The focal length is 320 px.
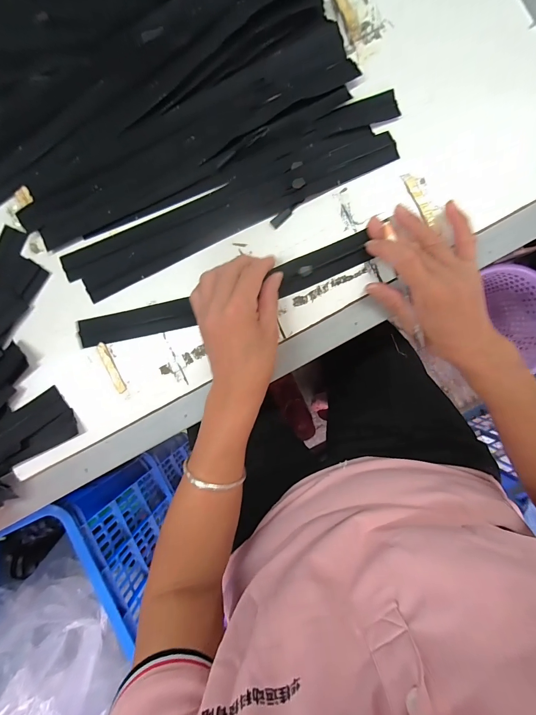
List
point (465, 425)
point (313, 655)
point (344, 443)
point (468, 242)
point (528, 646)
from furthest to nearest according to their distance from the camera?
1. point (344, 443)
2. point (465, 425)
3. point (468, 242)
4. point (313, 655)
5. point (528, 646)

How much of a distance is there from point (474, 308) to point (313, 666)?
0.997 feet

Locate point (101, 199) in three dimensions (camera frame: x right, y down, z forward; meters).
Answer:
(-0.178, -0.169, 0.344)

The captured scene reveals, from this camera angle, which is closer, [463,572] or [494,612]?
[494,612]

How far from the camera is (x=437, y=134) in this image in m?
0.323

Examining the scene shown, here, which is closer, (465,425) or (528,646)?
(528,646)

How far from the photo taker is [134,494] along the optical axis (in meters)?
0.696

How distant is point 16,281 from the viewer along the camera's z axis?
35.1 cm

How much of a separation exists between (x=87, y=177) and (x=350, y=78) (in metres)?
0.291

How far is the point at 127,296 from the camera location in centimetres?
34.9

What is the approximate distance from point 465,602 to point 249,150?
0.417 metres

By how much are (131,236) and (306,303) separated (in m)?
0.203

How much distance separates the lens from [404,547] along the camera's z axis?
10.15 inches

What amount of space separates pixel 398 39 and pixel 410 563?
0.483 metres

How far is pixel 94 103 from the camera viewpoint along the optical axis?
0.330 m

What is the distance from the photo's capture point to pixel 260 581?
281 mm

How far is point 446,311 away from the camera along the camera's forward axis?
0.969 feet

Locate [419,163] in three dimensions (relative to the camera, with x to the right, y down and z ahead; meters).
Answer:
(0.153, -0.196, 0.325)

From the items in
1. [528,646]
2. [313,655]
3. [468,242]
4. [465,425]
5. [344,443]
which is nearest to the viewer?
[528,646]

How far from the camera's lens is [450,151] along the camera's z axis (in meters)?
0.326

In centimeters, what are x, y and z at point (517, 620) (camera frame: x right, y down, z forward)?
(14.4, 15.2, 18.6)

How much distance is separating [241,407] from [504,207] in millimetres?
327

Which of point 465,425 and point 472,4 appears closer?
point 472,4
